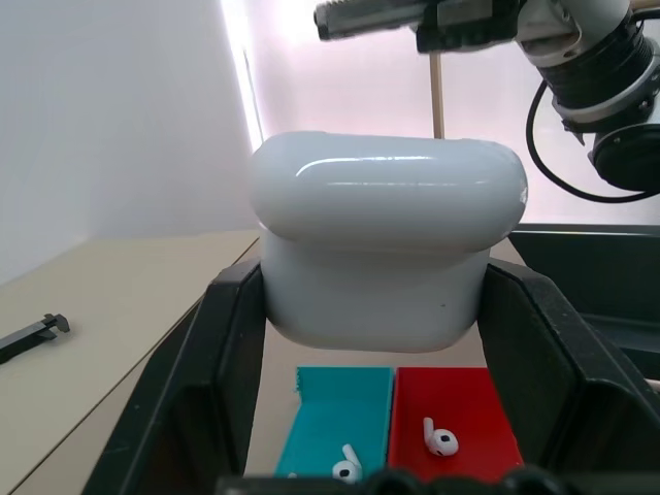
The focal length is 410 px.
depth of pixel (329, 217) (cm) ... 7.2
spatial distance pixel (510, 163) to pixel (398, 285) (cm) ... 3.3
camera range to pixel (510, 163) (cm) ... 7.2
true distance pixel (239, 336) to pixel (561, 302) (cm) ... 5.8
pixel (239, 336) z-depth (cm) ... 7.2
